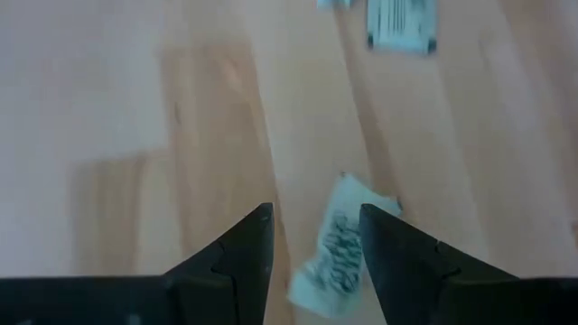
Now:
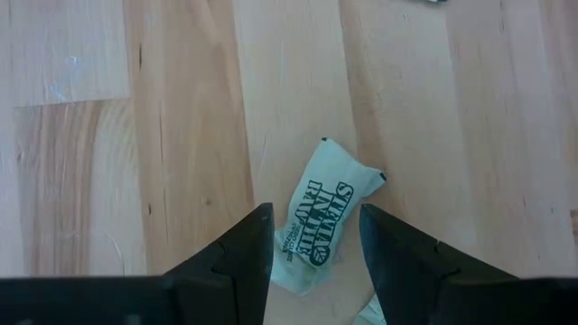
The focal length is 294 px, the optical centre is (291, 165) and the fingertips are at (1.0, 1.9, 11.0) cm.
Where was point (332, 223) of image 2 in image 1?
[359, 251]
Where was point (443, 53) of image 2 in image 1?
[438, 95]
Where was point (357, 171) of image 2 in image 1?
[374, 201]
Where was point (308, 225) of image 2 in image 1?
[337, 254]
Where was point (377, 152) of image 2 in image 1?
[390, 183]
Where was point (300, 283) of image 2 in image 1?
[332, 309]
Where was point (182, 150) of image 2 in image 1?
[219, 194]
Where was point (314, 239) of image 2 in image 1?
[344, 267]
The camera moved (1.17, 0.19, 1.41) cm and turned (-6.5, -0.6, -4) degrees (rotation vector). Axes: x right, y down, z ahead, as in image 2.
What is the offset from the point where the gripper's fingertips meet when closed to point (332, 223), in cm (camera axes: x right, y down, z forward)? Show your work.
Same point in image 1: (359, 251)
Lens distortion: small
Corrected for the turn = (359, 251) rotated by (6.5, 0.6, 4) degrees = (356, 220)
Disparity in x = 356 - 332 = 24 px
Pixels from centre = 356 - 291 = 65 px
Depth = (focal length · move right - pixels from centre · move ahead) / disparity = (294 · 1.17 - 65 · 1.41) / 24 = (343.98 - 91.65) / 24 = 252.33 / 24 = 10.5 cm
Right of the camera = (x - centre x) · depth / focal length = (332 - 291) · 10.5 / 294 = 1.5 cm
Down from the camera = (y - centre y) · depth / focal length = (223 - 165) · 10.5 / 294 = 2.1 cm
Offset = (right, down, depth) - fingertips = (1.5, 2.1, 10.5) - (1.0, 1.9, 11.0) = (0.5, 0.2, -0.5) cm
Between the fingers? yes
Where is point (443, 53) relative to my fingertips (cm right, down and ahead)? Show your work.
Same point in image 1: (438, 95)
Lens distortion: small
Corrected for the turn = (438, 95) rotated by (6.5, 0.6, 4) degrees = (453, 69)
Disparity in y = 69 - 53 = 16 px
Pixels from centre = 69 - 165 = -96 px
Depth = (focal length · move down - pixels from centre · move ahead) / disparity = (294 · 0.19 - (-96) · 1.41) / 16 = (55.86 - (-135.36)) / 16 = 191.22 / 16 = 12.0 cm
Right of the camera = (x - centre x) · depth / focal length = (443 - 291) · 12.0 / 294 = 6.2 cm
Down from the camera = (y - centre y) · depth / focal length = (53 - 165) · 12.0 / 294 = -4.6 cm
Offset = (right, down, depth) - fingertips = (6.2, -4.6, 12.0) - (1.0, 1.9, 11.0) = (5.2, -6.5, 1.0) cm
Between the fingers? no
